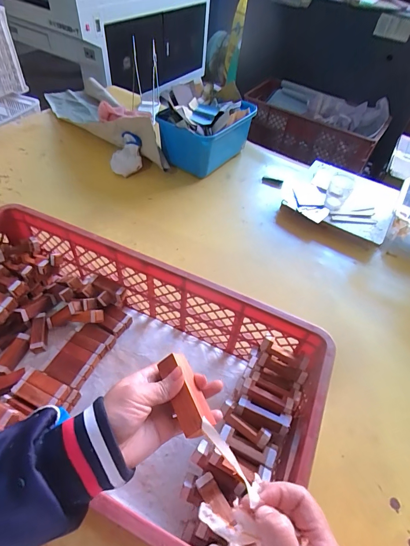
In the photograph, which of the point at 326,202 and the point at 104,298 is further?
the point at 326,202

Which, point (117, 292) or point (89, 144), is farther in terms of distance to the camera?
point (89, 144)

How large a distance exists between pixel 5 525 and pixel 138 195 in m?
0.82

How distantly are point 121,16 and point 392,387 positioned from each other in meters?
2.50

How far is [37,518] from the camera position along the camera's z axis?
0.23 m

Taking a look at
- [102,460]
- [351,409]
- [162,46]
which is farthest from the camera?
[162,46]

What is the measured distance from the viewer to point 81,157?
103.2 cm

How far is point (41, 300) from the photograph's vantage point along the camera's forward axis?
63.7 cm

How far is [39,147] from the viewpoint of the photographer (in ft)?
3.47

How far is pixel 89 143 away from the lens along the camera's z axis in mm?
1049

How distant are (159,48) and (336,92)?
144.5cm

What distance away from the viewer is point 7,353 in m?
0.57

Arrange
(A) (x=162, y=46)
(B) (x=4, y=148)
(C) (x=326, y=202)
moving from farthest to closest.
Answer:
(A) (x=162, y=46) > (B) (x=4, y=148) > (C) (x=326, y=202)

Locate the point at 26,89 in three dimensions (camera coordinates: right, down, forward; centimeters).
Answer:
(-82.9, -85.5, 147.1)

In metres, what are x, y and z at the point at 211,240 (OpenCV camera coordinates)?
(0.018, -0.084, 0.826)

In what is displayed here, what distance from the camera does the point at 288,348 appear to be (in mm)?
537

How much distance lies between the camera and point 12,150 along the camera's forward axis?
1.03 meters

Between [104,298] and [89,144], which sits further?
[89,144]

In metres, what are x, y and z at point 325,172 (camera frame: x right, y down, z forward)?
(0.386, -0.324, 1.016)

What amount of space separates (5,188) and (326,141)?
126.1 centimetres

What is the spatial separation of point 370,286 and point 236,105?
2.230 feet

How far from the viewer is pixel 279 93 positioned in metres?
1.55

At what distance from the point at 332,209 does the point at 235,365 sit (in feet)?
1.84
